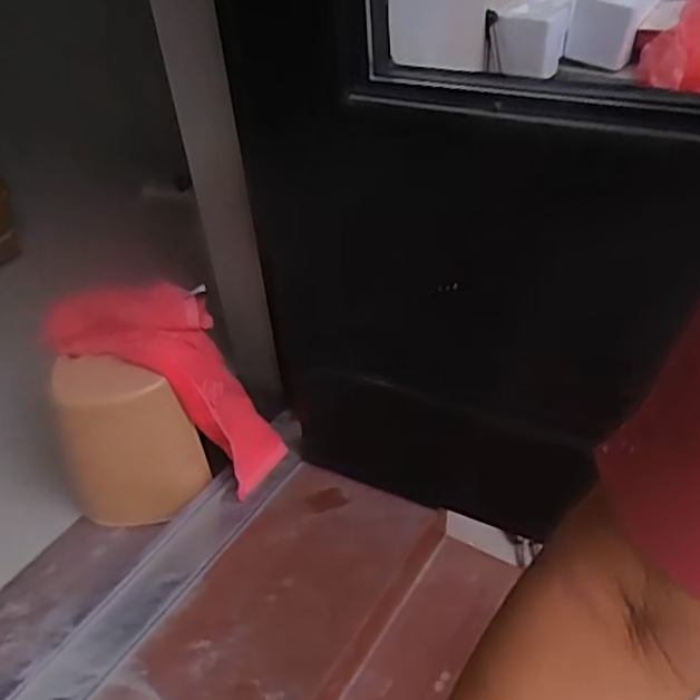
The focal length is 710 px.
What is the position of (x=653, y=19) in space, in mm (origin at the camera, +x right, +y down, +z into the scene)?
(577, -628, 1340)

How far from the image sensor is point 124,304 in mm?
1059

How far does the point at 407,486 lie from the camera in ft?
3.48

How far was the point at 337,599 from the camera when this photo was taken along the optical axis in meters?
1.03

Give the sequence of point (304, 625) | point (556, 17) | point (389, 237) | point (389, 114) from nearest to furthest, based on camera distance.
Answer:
point (389, 114) < point (389, 237) < point (304, 625) < point (556, 17)

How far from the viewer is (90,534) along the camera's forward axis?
114.2cm

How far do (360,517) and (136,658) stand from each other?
0.38 meters

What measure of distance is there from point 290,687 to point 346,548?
0.742ft

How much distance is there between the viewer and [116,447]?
106.1 centimetres

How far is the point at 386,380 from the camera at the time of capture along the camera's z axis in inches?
38.55

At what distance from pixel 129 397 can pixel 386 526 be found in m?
0.44

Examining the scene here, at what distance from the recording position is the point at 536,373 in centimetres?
83.0

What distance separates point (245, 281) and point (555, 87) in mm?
684

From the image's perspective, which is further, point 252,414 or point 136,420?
point 252,414

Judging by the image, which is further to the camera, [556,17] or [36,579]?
[556,17]

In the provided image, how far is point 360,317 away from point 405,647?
1.598ft

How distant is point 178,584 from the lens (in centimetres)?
103.7

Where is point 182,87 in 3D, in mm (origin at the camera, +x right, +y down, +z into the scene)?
(-231, -361, 972)

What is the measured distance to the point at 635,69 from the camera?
1.32 m

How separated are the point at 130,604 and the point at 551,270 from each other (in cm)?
72.6

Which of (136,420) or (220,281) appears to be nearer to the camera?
(136,420)

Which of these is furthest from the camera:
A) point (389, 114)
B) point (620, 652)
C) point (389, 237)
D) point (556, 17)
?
point (556, 17)

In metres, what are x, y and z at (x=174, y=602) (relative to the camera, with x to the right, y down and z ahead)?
(-0.254, 0.365, 1.021)
